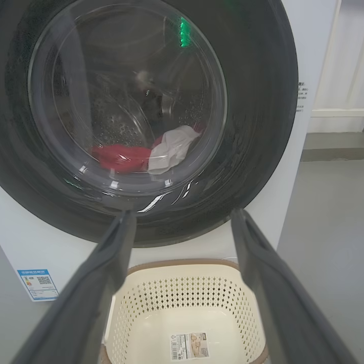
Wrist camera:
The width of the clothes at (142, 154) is 57 mm.
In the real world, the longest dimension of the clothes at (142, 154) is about 114 mm.
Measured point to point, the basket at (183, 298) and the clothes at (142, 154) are 350 mm apart.
